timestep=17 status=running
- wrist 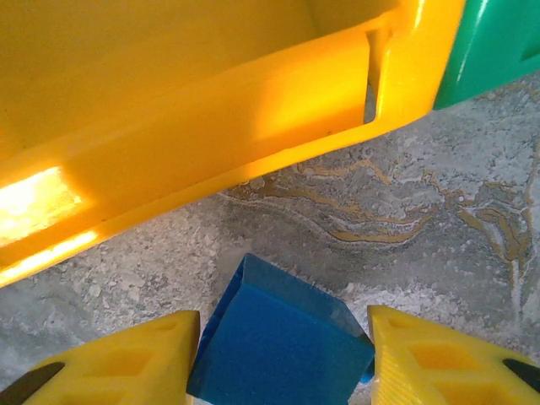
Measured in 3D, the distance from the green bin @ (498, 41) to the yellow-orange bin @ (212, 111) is 0.06 meters.
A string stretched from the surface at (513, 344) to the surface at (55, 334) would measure 0.16 meters.
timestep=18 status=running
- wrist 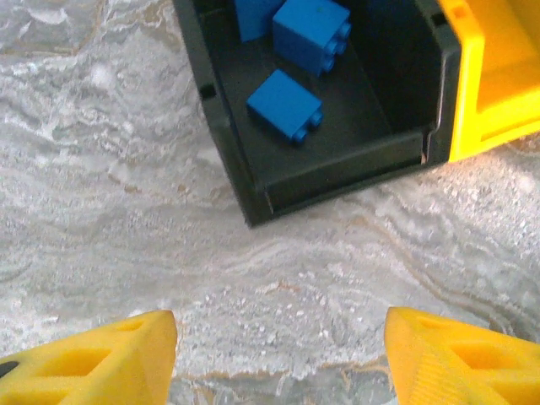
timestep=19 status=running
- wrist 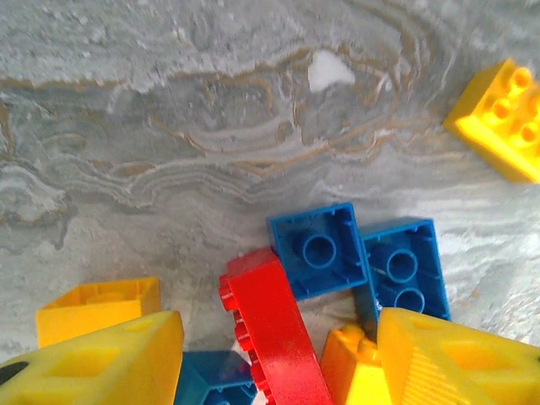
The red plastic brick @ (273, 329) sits 0.11 meters from the camera.
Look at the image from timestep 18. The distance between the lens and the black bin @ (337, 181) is 0.18 meters.
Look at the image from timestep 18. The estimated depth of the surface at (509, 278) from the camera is 0.20 meters.
